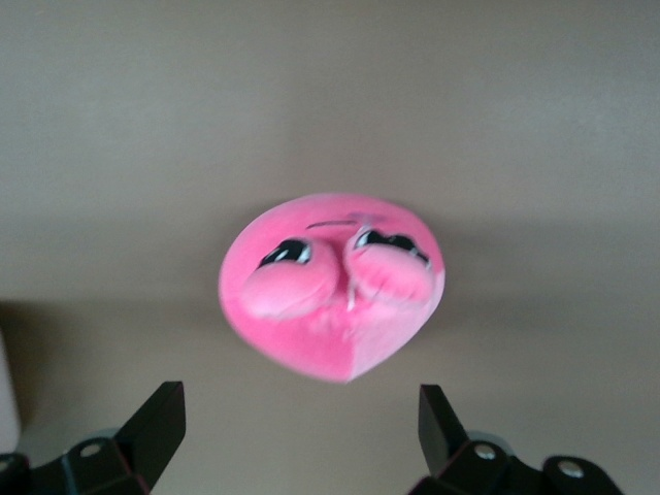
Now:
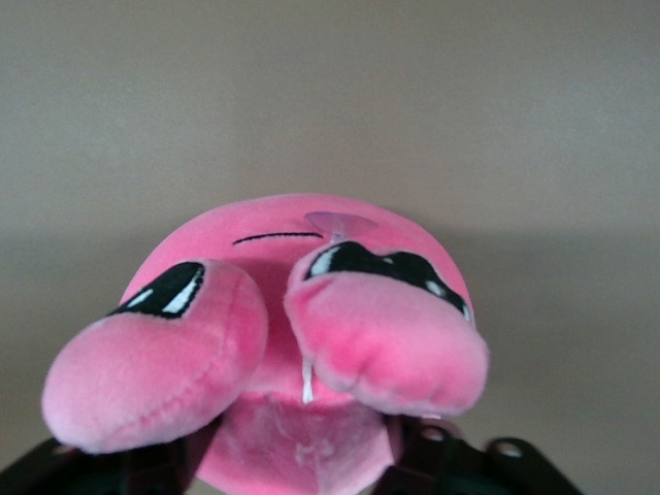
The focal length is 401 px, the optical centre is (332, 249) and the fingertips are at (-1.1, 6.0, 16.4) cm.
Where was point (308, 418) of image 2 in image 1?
[350, 317]
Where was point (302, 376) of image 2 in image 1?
[347, 298]
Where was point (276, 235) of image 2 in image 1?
[331, 223]
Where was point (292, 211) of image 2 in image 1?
[338, 209]
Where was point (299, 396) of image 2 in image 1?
[345, 307]
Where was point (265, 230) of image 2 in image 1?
[324, 219]
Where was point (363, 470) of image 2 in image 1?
[376, 349]
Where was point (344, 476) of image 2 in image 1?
[367, 351]
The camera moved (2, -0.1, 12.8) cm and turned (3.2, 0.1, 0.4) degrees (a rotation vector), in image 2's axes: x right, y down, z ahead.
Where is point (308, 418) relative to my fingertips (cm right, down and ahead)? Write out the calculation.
In image 1: (350, 317)
Lens distortion: small
With the camera's turn undone = (350, 317) rotated by (-3.2, -0.1, -0.4) degrees = (350, 340)
Shift in y = 340 − 418 = -78 px
Pixels from centre = 340 − 249 = 91 px
Depth = (focal length × move down − pixels from centre × move ahead) ÷ shift = (401 × (-0.1) − 91 × 12.8) ÷ (-78) = (-40.1 − 1164.8) ÷ (-78) = -1204.9 ÷ (-78) = 15.4 cm
Right of the camera = (x − centre x) × depth ÷ focal length = (308 − 332) × 15.4 ÷ 401 = -0.9 cm
Down from the camera = (y − centre y) × depth ÷ focal length = (418 − 249) × 15.4 ÷ 401 = 6.5 cm
From the fingertips = (right, down, depth) − fingertips = (-0.9, 6.5, 15.4) − (-1.1, 6.0, 16.4) = (0.2, 0.5, -1.0) cm
Would closing now pinch that exact spot? yes
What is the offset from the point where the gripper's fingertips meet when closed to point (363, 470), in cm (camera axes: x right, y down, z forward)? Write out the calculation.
In image 1: (376, 349)
Lens distortion: small
With the camera's turn undone = (376, 349) rotated by (-3.2, -0.1, -0.4) degrees = (377, 373)
Shift in y = 373 − 470 = -97 px
Pixels from centre = 373 − 249 = 124 px
Depth = (focal length × move down − pixels from centre × move ahead) ÷ shift = (401 × (-0.1) − 124 × 12.8) ÷ (-97) = (-40.1 − 1587.2) ÷ (-97) = -1627.3 ÷ (-97) = 16.8 cm
Right of the camera = (x − centre x) × depth ÷ focal length = (363 − 332) × 16.8 ÷ 401 = 1.3 cm
Down from the camera = (y − centre y) × depth ÷ focal length = (470 − 249) × 16.8 ÷ 401 = 9.3 cm
From the fingertips = (right, down, depth) − fingertips = (1.3, 9.3, 16.8) − (-1.1, 6.0, 16.4) = (2.4, 3.3, 0.4) cm
Would closing now pinch that exact spot? no
